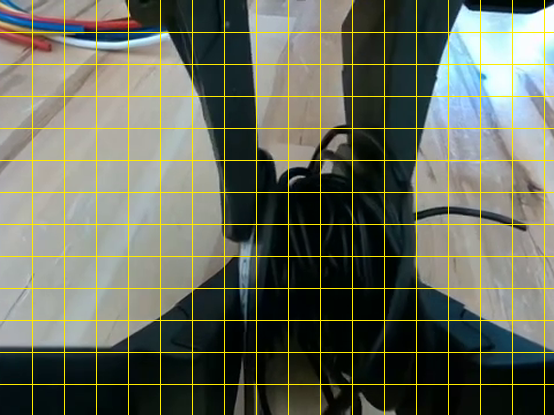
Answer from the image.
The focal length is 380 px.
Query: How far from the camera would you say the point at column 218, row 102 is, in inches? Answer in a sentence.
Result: Relative to the camera, the point at column 218, row 102 sits at a depth of 2.8 inches.
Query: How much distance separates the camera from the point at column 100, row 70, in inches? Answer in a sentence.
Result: Seen from the camera, the point at column 100, row 70 lies at a depth of 8.1 inches.
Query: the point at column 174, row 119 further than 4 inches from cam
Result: Yep.
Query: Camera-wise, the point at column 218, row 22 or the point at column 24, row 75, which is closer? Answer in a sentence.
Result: From the camera's viewpoint, the closer of the point at column 218, row 22 and the point at column 24, row 75 is the point at column 218, row 22.
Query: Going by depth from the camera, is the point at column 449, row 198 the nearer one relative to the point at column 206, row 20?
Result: Nope.
